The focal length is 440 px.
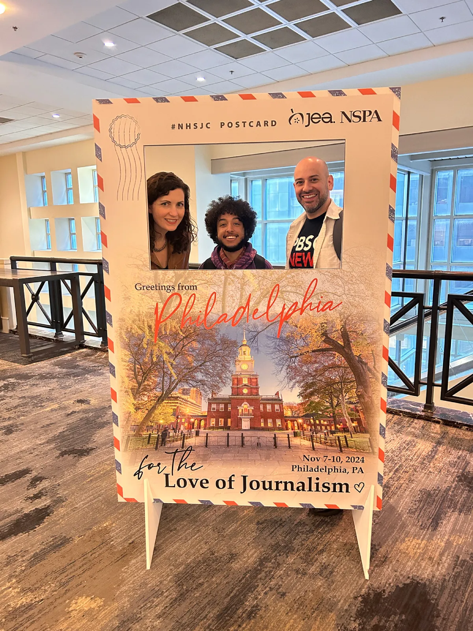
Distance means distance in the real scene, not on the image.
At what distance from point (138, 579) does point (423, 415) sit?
218cm

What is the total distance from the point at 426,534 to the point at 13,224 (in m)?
12.1

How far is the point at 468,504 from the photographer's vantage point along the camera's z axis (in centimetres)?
210

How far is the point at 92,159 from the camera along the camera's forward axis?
30.2 feet

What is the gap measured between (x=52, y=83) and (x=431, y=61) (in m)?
4.83

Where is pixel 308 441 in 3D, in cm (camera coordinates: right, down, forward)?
(27, 47, 165)

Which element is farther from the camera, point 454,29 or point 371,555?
point 454,29

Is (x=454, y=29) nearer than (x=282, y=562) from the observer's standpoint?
No

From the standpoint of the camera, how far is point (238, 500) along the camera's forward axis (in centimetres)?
173

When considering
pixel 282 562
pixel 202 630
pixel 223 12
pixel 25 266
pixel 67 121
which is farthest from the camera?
pixel 25 266

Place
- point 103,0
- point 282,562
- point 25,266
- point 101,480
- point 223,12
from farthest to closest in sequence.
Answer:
point 25,266 > point 223,12 > point 103,0 > point 101,480 > point 282,562

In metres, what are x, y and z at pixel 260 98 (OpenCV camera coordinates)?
(0.08, -0.68, 1.40)

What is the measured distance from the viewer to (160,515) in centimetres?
206

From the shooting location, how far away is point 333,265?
1.51m

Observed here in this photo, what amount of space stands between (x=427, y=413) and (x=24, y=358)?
12.9 feet

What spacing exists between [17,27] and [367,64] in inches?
155

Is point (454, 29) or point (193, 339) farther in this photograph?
point (454, 29)

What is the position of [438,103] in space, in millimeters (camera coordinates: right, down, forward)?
(2628, -2761, 5781)

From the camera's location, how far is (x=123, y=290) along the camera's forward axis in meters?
1.58

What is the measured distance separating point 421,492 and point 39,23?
189 inches

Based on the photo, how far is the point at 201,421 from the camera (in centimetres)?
167

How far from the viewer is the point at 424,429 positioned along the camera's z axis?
2.90m

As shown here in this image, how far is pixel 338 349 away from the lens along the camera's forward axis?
1581mm
